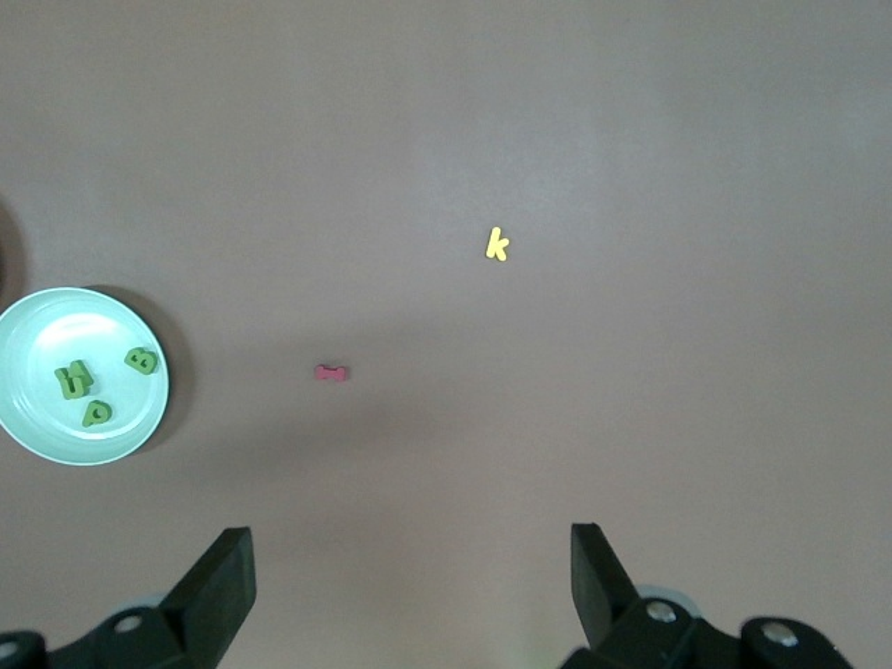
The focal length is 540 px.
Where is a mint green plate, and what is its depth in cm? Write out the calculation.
Pixel: (53, 328)
Edges: (84, 289), (84, 464)
Size in pixels = 464 - 289 = 175 px
Real size ≈ 19.7 cm
Distance = focal length · real size / size in pixels = 540 · 19.7 / 175 = 60.8 cm
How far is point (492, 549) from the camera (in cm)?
65.3
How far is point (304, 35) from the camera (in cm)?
55.9
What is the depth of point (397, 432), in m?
0.63
